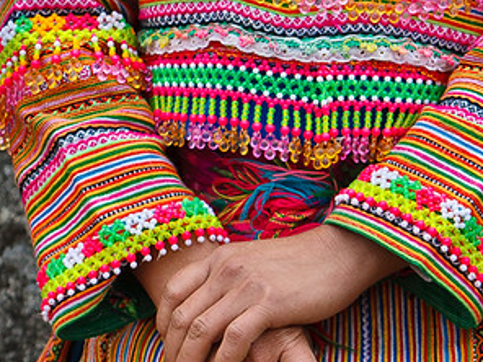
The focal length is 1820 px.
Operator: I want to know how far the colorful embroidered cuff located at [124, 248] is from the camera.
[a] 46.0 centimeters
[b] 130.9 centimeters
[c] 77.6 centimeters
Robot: [b]
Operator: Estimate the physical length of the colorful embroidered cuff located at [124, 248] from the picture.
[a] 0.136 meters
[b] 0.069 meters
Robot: [a]
